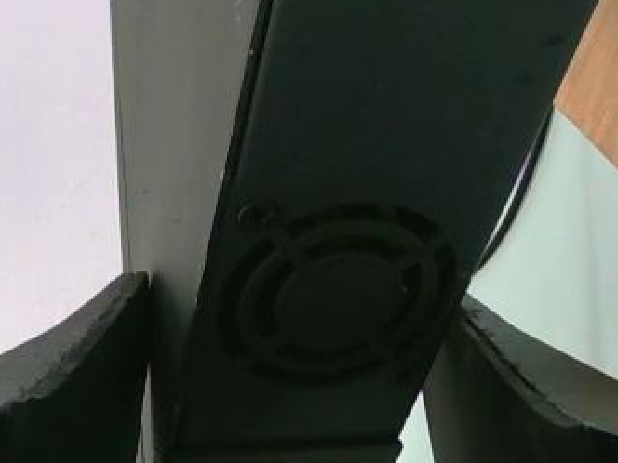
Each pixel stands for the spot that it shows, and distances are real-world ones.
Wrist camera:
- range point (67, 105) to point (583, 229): 75.2cm.
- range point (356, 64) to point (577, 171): 44.5cm.
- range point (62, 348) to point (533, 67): 7.2cm.
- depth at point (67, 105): 100.2cm.
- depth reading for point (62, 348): 9.8cm.
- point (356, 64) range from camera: 8.7cm.
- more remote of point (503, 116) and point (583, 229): Point (583, 229).
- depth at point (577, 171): 49.5cm.
